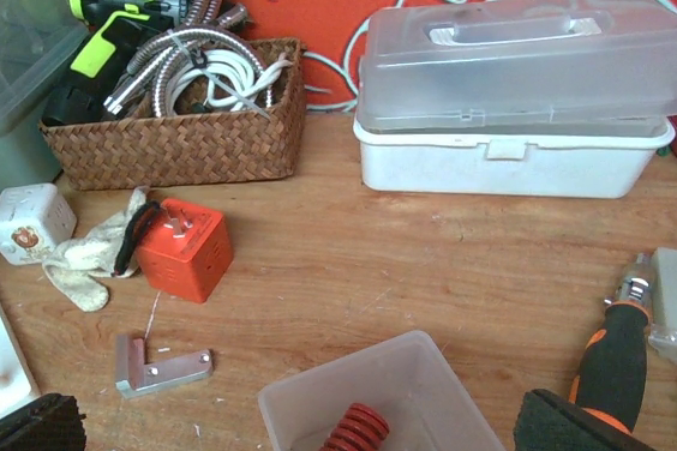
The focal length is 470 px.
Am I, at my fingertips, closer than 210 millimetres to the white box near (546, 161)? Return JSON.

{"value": false}

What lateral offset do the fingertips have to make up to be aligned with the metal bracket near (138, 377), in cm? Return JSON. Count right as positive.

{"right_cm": -12.2}

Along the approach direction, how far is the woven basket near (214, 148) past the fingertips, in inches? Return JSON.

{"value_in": 15.5}

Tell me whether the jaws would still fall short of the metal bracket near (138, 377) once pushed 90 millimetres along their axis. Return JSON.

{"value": true}

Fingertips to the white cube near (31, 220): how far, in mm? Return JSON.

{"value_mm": 407}

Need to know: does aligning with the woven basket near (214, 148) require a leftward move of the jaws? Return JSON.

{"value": true}

